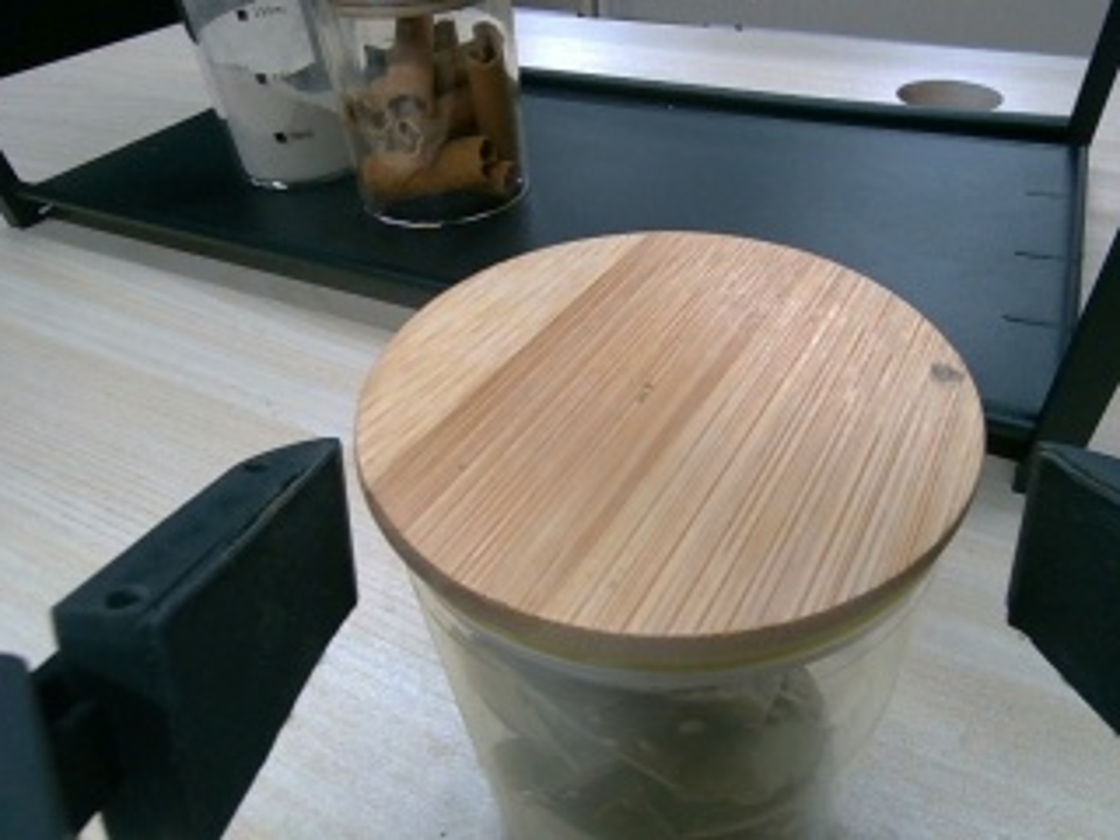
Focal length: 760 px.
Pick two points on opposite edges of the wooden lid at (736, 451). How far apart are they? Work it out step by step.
Physical size ≈ 8.0 cm
Edges: (358, 451), (981, 451)
Size in pixels = 981 - 358 = 623 px
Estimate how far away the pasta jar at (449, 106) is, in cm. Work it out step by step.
Physical size ≈ 7.1 cm
Edges: (343, 116), (514, 100)
Size in pixels = √((514 - 343)² + (116 - 100)²) = 172 px
Depth = focal length · physical size / size in pixels = 760 · 7.1 / 172 = 31.4 cm
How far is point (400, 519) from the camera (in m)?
0.096
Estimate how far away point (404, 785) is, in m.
0.158
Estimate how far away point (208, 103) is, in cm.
50.0
